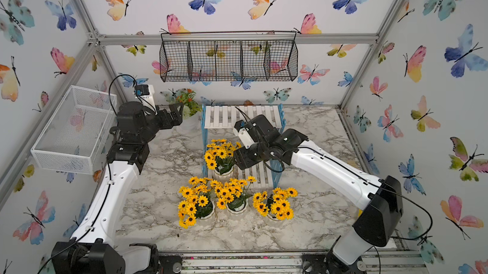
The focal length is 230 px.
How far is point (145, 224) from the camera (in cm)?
84.9
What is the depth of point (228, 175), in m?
0.885
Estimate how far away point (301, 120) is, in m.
1.181
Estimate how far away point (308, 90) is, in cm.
118.2
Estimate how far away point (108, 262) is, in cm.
39.1
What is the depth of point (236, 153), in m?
0.716
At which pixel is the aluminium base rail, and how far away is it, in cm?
(244, 266), 76.3 cm
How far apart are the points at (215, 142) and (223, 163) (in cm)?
9.1
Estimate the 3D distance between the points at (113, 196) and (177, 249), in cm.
44.5
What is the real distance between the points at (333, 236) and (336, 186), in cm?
44.6
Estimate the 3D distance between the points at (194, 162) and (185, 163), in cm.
4.0
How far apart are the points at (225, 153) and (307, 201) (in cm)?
39.3
